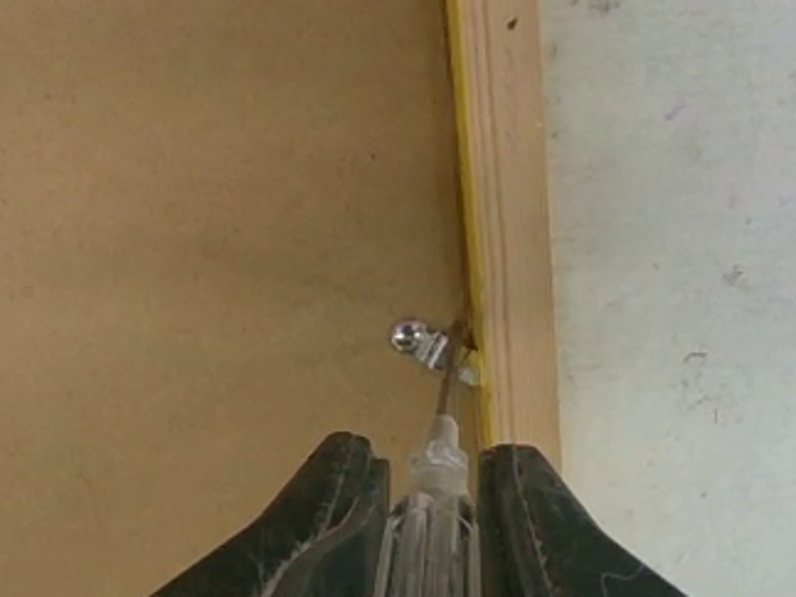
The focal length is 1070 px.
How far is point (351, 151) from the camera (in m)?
0.210
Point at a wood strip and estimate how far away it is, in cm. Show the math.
Location: (489, 124)
Endpoints: (456, 98), (540, 93)
Apparent span = sqrt((540 - 456)^2 + (98 - 93)^2) = 84 px
Actual span: about 1.7 cm
Distance = focal length * actual span / apparent span = 1070 * 1.7 / 84 = 21.7 cm
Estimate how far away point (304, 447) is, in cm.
23.0
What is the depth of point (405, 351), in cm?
22.6
